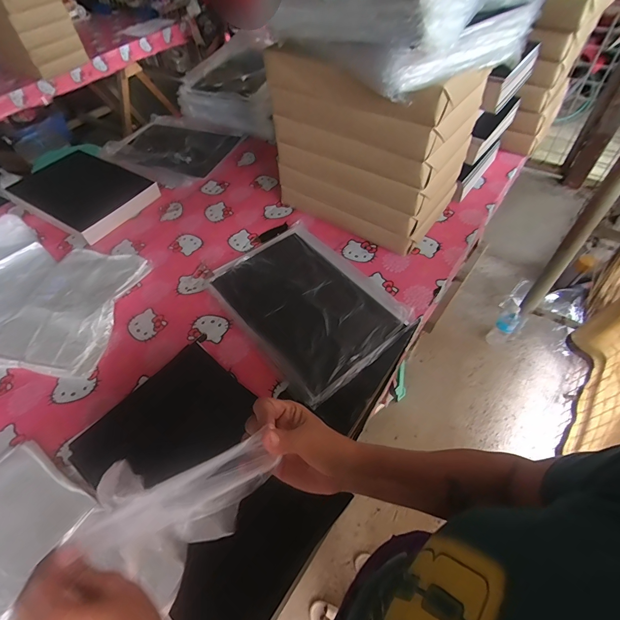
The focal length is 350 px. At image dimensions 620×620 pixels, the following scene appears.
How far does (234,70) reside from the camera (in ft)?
4.090

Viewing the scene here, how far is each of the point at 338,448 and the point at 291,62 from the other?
2.251ft

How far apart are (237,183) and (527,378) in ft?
5.246

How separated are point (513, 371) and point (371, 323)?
4.445ft

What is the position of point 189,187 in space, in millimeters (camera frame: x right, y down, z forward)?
(-377, -385, 1096)

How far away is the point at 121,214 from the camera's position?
100.7cm

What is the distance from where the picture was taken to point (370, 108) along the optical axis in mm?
673

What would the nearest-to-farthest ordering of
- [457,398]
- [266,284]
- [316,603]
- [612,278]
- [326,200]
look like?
[266,284] → [326,200] → [316,603] → [457,398] → [612,278]

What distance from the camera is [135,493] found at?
12.89 inches

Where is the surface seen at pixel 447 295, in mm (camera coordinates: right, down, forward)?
(655, -67, 1666)

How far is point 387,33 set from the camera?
485 millimetres

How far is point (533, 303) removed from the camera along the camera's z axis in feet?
5.299

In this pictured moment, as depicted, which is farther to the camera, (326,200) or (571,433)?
(571,433)

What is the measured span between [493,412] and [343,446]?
1.512 m

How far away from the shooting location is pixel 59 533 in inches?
21.11

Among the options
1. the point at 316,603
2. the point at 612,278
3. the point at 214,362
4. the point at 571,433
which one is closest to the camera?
the point at 214,362

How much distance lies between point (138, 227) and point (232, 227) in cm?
27.1

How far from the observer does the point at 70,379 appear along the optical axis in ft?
2.279

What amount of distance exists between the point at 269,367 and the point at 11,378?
20.95 inches

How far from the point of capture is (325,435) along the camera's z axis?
0.356m

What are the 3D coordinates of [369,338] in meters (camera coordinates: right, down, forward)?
(0.122, 0.059, 0.713)

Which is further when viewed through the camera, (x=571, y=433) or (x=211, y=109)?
(x=571, y=433)

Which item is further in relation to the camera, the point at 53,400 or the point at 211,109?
the point at 211,109
